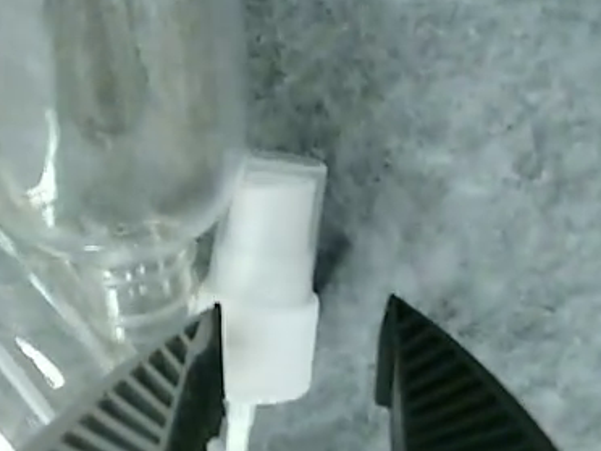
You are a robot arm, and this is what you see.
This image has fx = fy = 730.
How far is the grey worktop located at (596,97) from where the picture was taken?
About 0.14 m
What depth would a depth sensor at the camera report for pixel (209,207)?
About 0.15 m
Estimate the real-world distance between pixel (230,112) and the grey worktop located at (596,97).
About 0.07 m
What is the distance between the camera and pixel (230,112)?
About 0.15 m
How far from pixel (332,97) is pixel (113,104)?
About 0.04 m
